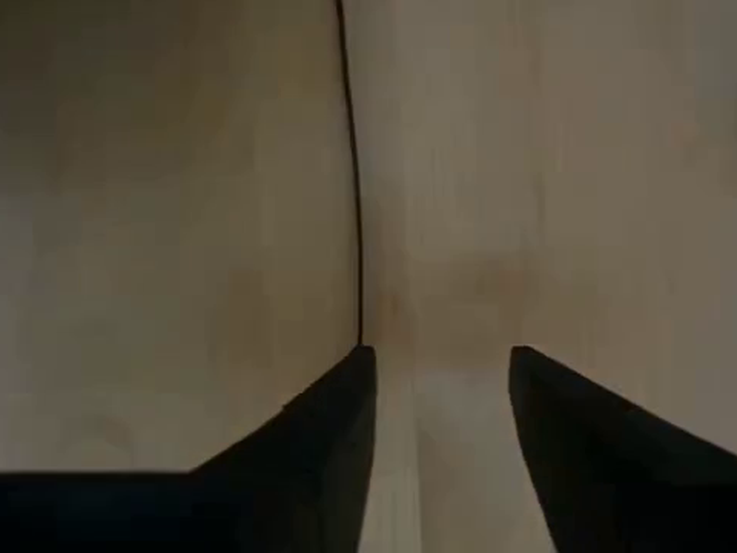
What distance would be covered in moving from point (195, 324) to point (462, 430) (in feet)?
0.289

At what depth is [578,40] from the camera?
14.3 cm

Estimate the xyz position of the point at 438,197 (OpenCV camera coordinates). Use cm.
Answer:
(2.1, -2.4, 14.8)

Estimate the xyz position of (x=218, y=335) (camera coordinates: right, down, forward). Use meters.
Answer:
(-0.045, 0.018, 0.152)

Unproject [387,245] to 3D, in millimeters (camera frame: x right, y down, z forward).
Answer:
(6, -9, 150)

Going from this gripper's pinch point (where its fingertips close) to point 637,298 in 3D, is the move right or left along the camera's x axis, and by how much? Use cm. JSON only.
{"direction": "right", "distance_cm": 6.7}

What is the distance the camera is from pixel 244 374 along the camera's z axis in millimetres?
153

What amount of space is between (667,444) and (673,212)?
112 millimetres

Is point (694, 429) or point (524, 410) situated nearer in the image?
point (524, 410)

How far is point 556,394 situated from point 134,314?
0.406 feet

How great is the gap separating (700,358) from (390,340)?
10.1cm

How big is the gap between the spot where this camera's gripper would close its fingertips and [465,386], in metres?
0.049

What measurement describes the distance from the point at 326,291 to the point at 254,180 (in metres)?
0.039

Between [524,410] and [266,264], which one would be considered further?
[266,264]

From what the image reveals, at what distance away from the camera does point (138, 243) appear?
5.91 inches

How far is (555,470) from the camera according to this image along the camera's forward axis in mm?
81

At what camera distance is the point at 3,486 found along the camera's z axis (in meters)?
0.036

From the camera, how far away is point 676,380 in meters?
0.153

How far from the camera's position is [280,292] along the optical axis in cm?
15.1

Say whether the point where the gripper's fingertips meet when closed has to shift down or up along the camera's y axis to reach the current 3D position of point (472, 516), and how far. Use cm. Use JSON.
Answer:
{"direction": "down", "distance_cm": 5.8}

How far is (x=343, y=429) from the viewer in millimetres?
69

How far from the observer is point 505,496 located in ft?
0.515

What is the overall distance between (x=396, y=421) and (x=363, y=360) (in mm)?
65

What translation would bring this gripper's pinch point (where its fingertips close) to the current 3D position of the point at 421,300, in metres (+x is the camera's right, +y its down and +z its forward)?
(-0.002, -0.013, 0.043)

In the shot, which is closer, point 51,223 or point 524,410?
point 524,410
